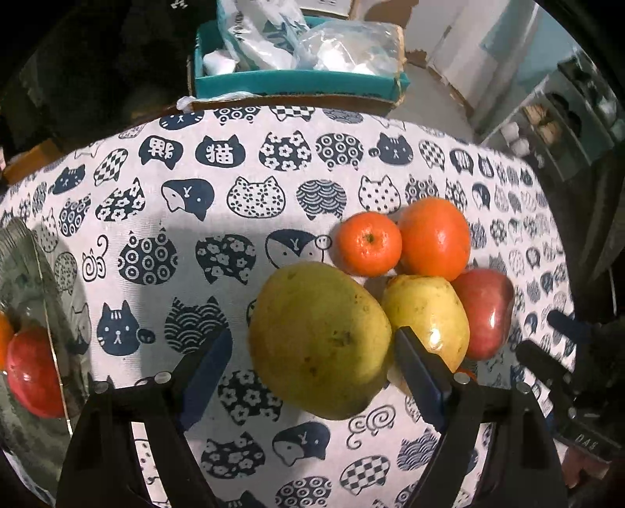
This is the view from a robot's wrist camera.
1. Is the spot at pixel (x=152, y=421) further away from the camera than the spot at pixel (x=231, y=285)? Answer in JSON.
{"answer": false}
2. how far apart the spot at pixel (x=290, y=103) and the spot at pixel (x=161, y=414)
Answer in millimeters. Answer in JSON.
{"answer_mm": 375}
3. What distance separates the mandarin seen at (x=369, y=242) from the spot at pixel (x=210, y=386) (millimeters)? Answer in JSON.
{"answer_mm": 113}
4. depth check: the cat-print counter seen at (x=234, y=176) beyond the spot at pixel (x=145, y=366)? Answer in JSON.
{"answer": true}
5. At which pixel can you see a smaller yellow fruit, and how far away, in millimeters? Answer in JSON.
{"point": [430, 317], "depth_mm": 113}
